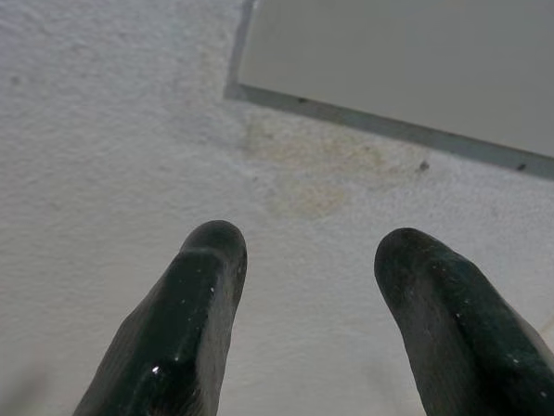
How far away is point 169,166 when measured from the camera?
14.6cm

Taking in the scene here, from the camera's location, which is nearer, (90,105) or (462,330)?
(462,330)

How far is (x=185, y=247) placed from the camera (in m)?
0.087

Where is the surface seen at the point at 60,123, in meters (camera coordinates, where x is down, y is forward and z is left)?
(-0.029, 0.129, 0.073)

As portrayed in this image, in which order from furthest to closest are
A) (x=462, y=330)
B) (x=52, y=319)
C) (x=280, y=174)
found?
(x=52, y=319)
(x=280, y=174)
(x=462, y=330)

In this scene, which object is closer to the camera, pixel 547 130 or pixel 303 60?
pixel 303 60

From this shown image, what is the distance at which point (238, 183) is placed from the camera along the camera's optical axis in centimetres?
15.6

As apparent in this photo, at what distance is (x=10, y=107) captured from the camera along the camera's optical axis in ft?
0.403

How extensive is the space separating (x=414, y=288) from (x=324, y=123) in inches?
3.23

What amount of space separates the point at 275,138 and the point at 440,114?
0.067 metres

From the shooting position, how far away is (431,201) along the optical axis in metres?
0.180

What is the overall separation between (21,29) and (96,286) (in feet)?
0.361

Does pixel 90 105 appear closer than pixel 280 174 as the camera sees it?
Yes

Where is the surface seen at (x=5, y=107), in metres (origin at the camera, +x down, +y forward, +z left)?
(-0.032, 0.123, 0.087)

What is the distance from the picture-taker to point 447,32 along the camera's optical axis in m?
0.129

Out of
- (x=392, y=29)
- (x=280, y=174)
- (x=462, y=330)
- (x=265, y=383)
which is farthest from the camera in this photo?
(x=265, y=383)

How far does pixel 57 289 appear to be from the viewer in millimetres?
173

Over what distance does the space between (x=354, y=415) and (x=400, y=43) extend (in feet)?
0.954

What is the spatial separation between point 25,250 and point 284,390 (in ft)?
0.621

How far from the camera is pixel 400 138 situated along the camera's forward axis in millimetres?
156

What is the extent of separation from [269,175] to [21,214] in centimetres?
9.7

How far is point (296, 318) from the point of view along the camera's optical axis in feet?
0.716

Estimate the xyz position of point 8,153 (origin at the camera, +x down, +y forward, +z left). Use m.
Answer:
(-0.019, 0.132, 0.093)
